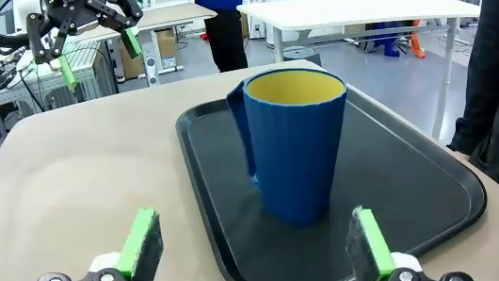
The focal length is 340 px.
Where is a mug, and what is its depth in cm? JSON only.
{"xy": [292, 143], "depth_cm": 25.0}
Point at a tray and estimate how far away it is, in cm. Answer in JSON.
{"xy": [422, 200], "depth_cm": 29.5}
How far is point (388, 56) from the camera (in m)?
3.46
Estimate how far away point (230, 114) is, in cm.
48.2
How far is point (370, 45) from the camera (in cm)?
363.2
